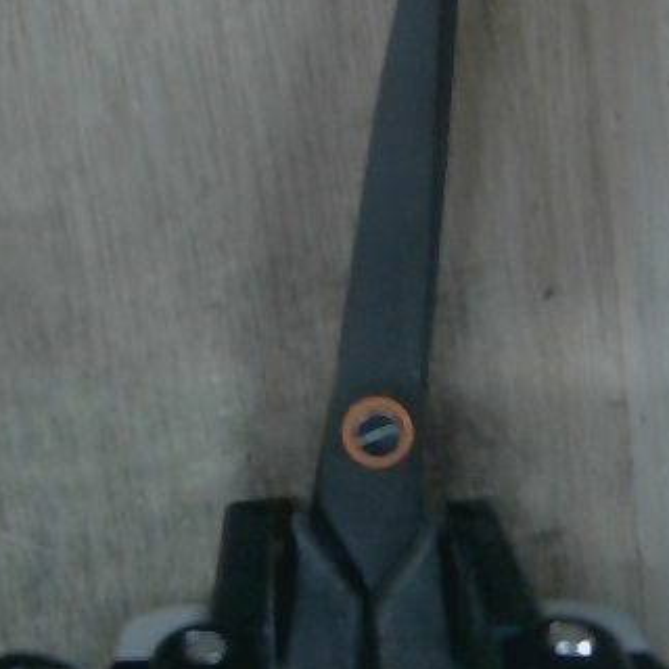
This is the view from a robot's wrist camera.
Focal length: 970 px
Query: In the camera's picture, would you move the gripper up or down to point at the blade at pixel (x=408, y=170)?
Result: up
